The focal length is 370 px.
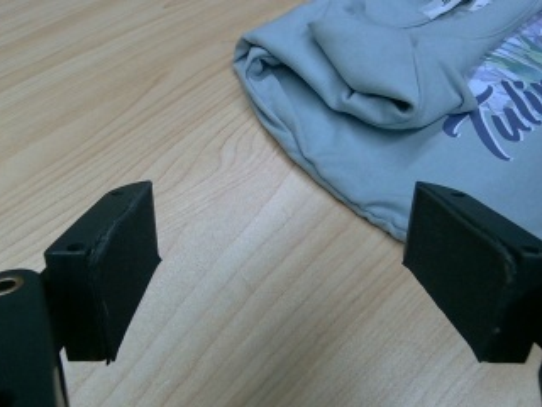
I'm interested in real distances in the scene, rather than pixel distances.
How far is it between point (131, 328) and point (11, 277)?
0.082m

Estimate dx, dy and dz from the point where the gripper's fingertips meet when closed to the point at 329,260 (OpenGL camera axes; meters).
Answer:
(0.021, -0.022, -0.047)

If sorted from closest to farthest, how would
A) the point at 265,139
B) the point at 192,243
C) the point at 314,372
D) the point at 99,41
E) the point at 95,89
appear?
the point at 314,372, the point at 192,243, the point at 265,139, the point at 95,89, the point at 99,41

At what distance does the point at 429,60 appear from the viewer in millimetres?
192

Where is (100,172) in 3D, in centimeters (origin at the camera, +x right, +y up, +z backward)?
(-8.7, 1.6, -18.3)

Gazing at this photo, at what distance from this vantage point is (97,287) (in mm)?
71

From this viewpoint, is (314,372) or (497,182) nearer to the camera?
(314,372)

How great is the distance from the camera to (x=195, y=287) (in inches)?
5.99

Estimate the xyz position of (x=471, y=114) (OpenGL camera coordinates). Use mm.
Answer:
(108, 48, -203)

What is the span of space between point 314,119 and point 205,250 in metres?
0.091

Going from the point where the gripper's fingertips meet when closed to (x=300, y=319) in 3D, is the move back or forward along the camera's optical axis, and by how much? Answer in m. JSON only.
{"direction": "forward", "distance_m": 0.034}

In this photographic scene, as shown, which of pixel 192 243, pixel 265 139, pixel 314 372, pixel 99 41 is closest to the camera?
pixel 314 372

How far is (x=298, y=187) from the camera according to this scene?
0.587ft

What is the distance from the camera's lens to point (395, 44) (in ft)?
0.595

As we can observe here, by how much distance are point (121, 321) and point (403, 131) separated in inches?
6.52

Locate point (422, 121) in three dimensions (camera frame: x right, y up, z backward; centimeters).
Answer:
(7.4, 4.0, -18.4)

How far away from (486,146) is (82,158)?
20.9cm

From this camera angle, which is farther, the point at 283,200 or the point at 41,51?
the point at 41,51

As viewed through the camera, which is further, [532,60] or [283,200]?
[532,60]

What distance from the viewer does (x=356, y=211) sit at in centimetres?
17.0

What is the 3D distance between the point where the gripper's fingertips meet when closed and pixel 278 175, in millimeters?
72

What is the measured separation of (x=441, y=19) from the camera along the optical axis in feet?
0.784

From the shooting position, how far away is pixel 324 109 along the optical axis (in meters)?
0.201

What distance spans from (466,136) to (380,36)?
68mm

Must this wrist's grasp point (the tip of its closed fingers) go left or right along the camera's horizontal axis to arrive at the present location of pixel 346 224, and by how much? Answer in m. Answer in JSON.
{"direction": "right", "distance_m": 0.030}

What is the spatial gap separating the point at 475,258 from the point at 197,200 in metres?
0.130

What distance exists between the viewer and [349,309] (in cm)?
14.8
